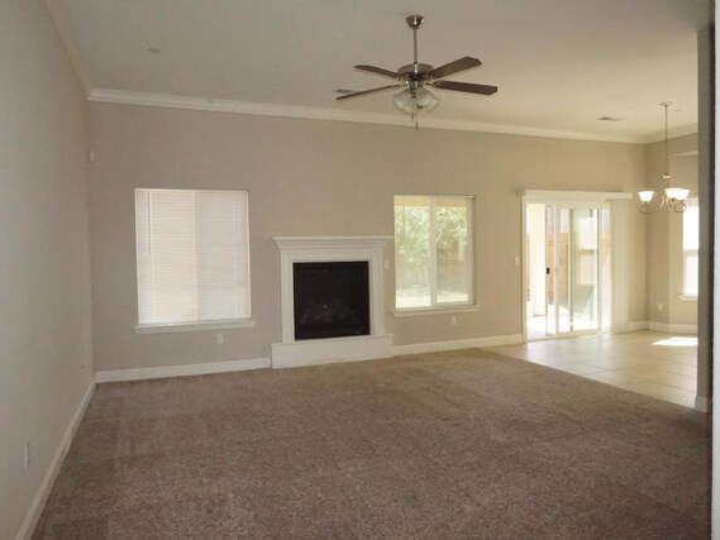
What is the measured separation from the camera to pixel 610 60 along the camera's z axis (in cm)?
505

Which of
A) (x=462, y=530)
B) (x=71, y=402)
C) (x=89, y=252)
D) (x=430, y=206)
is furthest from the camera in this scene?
(x=430, y=206)

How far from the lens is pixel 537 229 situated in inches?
368

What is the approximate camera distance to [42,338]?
317cm

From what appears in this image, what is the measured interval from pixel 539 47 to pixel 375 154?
270 cm

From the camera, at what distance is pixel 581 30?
4.36 metres

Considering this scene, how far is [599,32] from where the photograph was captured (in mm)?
4389

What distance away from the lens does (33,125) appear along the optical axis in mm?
3118

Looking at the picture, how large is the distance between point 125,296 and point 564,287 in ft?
21.1

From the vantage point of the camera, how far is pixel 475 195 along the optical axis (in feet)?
24.8

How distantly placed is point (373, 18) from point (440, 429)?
318 centimetres

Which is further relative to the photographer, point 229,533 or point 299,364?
point 299,364

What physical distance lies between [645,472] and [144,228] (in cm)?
526

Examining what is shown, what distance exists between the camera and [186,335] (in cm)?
613

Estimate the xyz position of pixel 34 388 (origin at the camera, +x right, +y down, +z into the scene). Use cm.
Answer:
(-176, 65, 295)

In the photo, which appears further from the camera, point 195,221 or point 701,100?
point 195,221

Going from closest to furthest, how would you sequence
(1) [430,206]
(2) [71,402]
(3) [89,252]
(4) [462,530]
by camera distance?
(4) [462,530]
(2) [71,402]
(3) [89,252]
(1) [430,206]

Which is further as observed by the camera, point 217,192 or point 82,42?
point 217,192

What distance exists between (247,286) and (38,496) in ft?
12.0

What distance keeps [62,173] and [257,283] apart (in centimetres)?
273

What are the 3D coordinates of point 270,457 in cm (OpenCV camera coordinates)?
(-61, 127, 364)

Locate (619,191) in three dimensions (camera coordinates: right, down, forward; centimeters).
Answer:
(425, -128, 865)

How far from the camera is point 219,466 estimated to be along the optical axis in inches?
138
